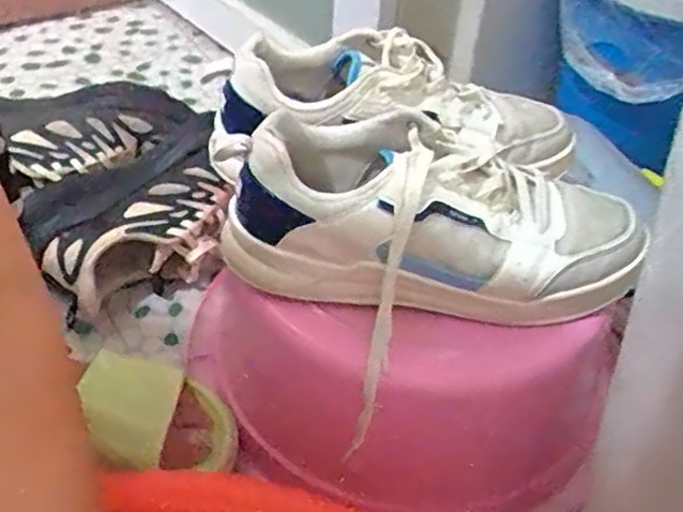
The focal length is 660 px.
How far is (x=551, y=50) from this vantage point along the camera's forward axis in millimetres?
798

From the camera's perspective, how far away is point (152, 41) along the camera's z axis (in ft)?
3.523

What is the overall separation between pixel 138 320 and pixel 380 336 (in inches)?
12.32

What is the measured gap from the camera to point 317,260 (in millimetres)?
431

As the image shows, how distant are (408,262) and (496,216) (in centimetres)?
6.6

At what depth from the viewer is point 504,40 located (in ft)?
2.935

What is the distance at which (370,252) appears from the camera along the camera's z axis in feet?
1.377

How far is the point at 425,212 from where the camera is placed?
1.329 ft

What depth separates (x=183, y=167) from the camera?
672mm

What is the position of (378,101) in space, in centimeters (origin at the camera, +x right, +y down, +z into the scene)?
(2.6, -11.0, 47.4)

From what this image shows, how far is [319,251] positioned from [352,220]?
35 millimetres

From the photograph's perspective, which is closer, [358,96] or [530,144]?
[358,96]

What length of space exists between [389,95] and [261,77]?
9.3 centimetres

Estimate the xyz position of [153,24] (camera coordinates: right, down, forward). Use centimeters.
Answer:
(-31.9, -39.4, 112.8)

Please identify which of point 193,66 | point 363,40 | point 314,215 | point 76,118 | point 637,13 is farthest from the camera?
point 193,66

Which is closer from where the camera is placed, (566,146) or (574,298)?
(574,298)

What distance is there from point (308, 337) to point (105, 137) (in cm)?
40.6

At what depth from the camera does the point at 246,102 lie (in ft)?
1.619

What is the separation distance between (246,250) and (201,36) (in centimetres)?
75.3

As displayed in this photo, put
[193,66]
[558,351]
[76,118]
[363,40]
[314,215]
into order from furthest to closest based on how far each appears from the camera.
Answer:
[193,66]
[76,118]
[363,40]
[558,351]
[314,215]

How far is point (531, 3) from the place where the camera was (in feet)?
2.760

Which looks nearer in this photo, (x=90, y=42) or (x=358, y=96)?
(x=358, y=96)

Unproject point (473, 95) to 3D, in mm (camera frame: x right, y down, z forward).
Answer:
(106, -129, 534)
